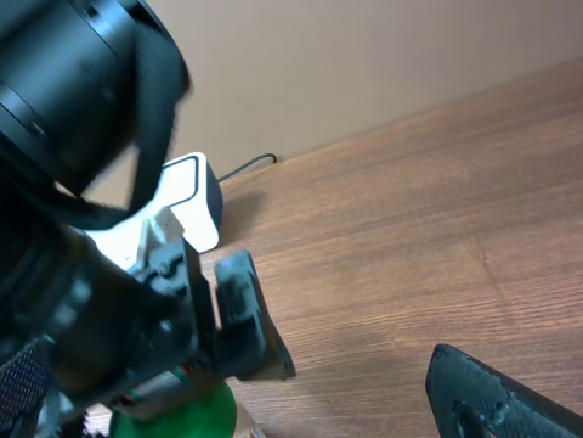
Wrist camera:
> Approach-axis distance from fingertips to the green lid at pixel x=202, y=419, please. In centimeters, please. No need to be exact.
6cm
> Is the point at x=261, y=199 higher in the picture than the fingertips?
Yes
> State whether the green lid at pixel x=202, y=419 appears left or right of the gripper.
Left
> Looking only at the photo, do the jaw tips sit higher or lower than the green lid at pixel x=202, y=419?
Higher
